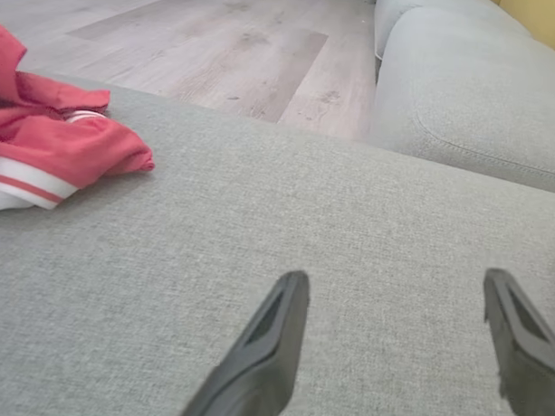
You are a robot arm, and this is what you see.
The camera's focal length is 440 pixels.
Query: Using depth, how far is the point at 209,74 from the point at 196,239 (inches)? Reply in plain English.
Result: distance from the point at 209,74 to the point at 196,239 is roughly 53.8 inches
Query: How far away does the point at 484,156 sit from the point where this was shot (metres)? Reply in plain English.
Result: The range from the camera to the point at 484,156 is 0.549 metres.
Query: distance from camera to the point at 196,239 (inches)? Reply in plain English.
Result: From the lens, the point at 196,239 is about 10.0 inches away.
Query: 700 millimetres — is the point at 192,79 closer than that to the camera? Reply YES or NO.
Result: NO
